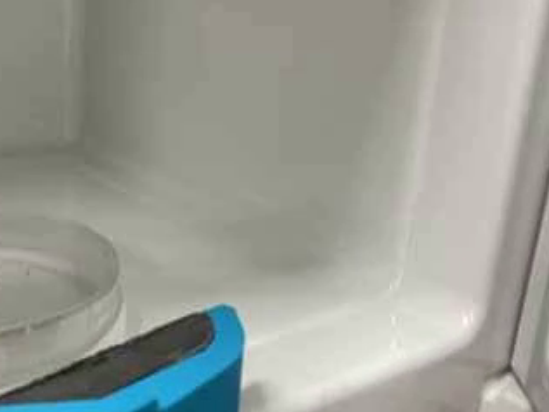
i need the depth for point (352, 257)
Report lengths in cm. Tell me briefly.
In camera coordinates, point (352, 257) has a depth of 27.1 cm.
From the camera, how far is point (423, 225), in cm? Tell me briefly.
Point (423, 225) is at a depth of 25.1 cm.
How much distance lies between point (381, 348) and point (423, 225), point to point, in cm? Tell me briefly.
The direct distance between point (381, 348) and point (423, 225) works out to 4.6 cm.
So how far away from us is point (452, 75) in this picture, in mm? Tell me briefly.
The camera is separated from point (452, 75) by 238 mm.
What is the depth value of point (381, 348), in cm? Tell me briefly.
From the viewpoint of this photo, point (381, 348) is 22.6 cm away.
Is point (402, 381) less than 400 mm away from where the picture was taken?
Yes
